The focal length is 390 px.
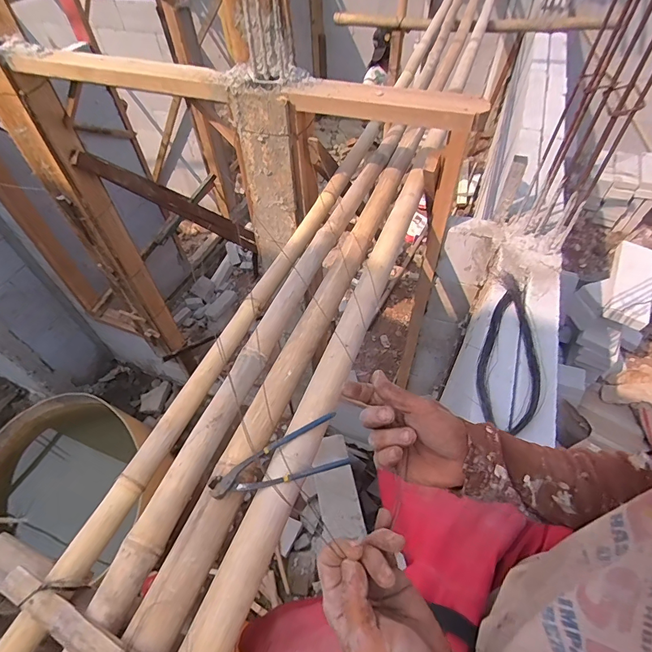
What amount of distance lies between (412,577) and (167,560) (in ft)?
1.149

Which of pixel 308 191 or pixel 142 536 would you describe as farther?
pixel 308 191

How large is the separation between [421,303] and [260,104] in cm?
84.1

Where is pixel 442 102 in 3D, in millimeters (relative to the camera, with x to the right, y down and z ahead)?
(272, -521, 910)

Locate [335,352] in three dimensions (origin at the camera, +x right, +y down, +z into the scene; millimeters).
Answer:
(19, 50, 745)

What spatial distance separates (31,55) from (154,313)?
4.507 ft

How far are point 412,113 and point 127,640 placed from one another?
43.99 inches

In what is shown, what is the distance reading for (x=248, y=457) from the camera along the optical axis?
25.64 inches

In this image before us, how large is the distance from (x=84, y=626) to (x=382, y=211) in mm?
1010

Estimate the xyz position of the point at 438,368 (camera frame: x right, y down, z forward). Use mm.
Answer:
(493, 185, 1709)

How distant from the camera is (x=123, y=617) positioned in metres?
0.527

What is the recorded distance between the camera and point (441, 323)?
1476 mm

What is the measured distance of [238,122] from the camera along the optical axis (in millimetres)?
1094

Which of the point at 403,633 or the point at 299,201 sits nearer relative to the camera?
the point at 403,633

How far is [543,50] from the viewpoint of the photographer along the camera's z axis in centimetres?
205.0

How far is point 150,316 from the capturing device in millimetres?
2372

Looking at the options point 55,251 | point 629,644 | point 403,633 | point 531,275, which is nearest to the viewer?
point 629,644

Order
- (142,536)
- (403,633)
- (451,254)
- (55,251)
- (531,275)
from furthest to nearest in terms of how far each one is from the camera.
(55,251), (451,254), (531,275), (142,536), (403,633)

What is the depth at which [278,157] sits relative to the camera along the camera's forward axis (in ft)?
3.729

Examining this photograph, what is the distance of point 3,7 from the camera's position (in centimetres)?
125.7

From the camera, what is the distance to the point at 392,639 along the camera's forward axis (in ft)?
0.882

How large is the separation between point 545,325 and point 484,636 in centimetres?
69.7

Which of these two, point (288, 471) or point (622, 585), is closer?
point (622, 585)
